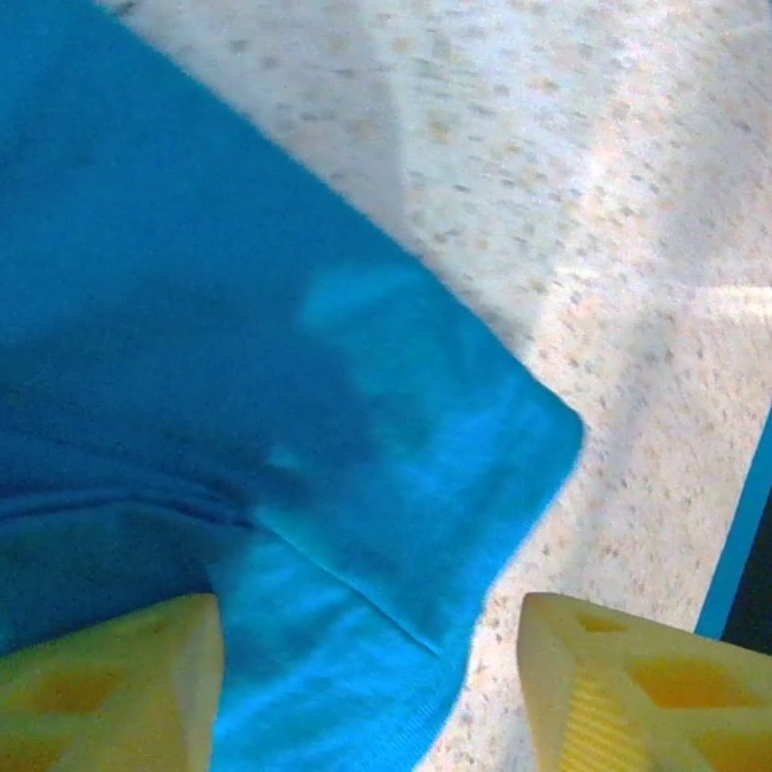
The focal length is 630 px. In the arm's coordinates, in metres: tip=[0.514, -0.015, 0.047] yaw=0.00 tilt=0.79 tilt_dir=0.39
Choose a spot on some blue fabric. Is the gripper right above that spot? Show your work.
Blue fabric: pixel (145, 373)
Where the gripper would land: (310, 591)
Error right in the picture: about -0.022 m
Error up in the picture: about 0.038 m
Picture right, in the arm's axes = (cos(yaw), sin(yaw)) = (cos(0.00), sin(0.00)) = (1.000, 0.000)
Picture up, in the arm's axes = (-sin(yaw), cos(yaw)) = (0.000, 1.000)
Move = error right * picture right + error up * picture up = -0.022 * (1.000, 0.000) + 0.038 * (0.000, 1.000) = (-0.022, 0.038) m
New position = tip + move = (0.514, -0.015) + (-0.022, 0.038) = (0.492, 0.023) m
Distance to move = sqrt((-0.022)^2 + 0.038^2) = 0.044 m
Lined up (within 0.02 m)? 0.044 >= 0.02, so no
